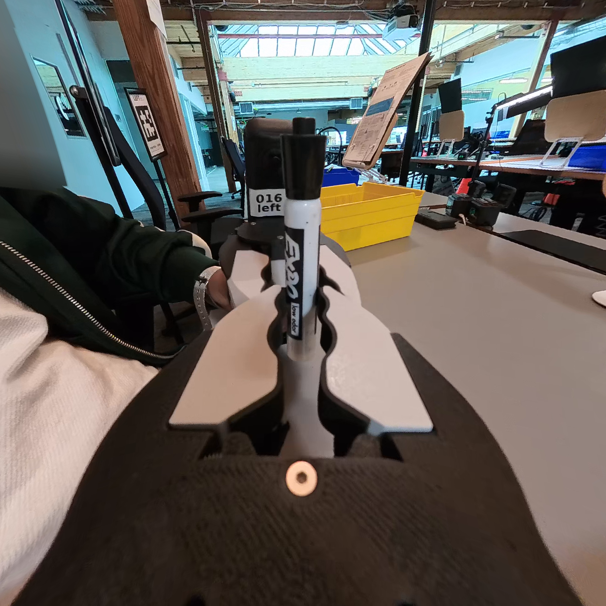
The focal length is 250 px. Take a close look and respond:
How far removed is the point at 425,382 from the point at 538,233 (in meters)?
0.748

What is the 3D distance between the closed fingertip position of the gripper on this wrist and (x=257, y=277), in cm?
4.6

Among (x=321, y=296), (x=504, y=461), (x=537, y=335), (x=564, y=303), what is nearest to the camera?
(x=504, y=461)

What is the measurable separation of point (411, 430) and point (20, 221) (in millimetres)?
388

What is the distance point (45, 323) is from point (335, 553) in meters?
0.298

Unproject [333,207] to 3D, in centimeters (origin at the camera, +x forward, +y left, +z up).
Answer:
(47.5, -5.8, 17.8)

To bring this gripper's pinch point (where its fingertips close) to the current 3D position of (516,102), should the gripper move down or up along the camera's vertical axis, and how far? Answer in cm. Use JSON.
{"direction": "up", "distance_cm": 131.6}

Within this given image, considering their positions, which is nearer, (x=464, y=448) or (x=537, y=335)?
(x=464, y=448)

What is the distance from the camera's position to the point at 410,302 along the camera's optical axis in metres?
0.374

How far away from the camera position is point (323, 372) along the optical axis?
0.079 meters

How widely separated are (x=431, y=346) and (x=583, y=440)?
0.428ft

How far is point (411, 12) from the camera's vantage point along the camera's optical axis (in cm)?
435.9

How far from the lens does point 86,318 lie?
0.258 m

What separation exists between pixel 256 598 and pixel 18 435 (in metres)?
0.221

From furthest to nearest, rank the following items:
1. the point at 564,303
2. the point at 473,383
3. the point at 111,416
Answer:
the point at 564,303, the point at 473,383, the point at 111,416

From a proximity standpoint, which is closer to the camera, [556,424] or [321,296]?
[321,296]

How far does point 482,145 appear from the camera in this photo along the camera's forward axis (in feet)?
6.198

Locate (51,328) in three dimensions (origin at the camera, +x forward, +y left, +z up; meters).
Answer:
(0.247, 0.244, -0.024)

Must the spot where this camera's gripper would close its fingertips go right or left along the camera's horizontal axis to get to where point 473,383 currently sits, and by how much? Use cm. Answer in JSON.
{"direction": "right", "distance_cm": 16.6}

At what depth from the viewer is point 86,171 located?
12.205 ft

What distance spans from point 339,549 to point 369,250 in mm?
554

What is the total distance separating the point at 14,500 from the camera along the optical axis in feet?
0.486

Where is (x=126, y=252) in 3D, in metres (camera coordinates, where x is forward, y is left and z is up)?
(0.342, 0.237, 0.068)

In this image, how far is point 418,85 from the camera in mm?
1352

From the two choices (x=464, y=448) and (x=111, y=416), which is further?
(x=111, y=416)

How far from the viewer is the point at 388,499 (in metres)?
0.048

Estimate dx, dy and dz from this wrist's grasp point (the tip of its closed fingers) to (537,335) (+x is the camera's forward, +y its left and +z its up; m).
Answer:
(0.153, -0.276, -0.045)
